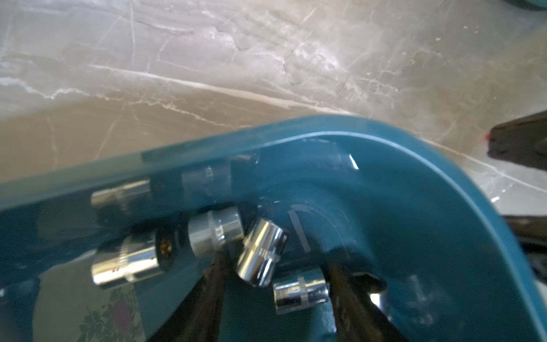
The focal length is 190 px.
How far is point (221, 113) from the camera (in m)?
0.110
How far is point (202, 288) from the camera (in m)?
0.076
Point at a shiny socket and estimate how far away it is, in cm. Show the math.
Position in the image: (265, 240)
Opposite edges: (243, 246), (279, 260)
Span in pixels = sqrt((279 - 243)**2 + (260 - 246)**2) = 39 px
Physical span ~ 1.7 cm
Distance from the camera = focal length * physical span / span in pixels = 190 * 1.7 / 39 = 8.3 cm
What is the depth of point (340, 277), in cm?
8.1
